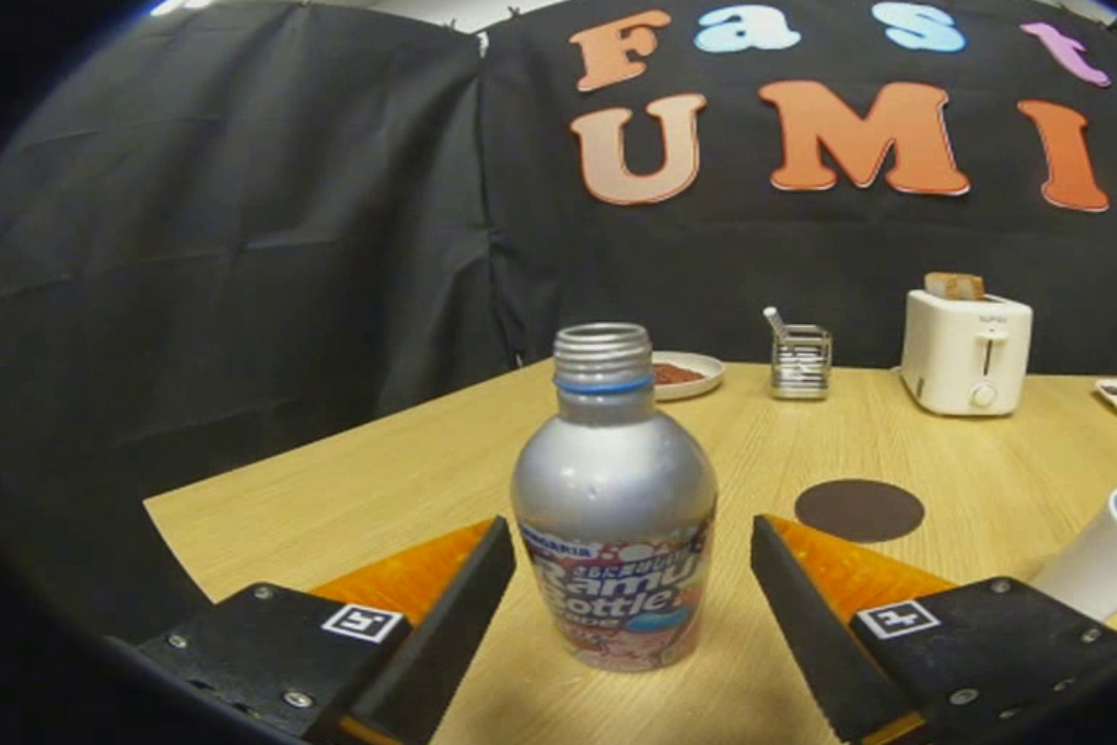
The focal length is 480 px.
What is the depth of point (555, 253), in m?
1.17
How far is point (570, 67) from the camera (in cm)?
101.8
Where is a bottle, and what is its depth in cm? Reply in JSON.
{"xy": [612, 504], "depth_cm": 14.2}
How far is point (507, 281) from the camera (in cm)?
120.9
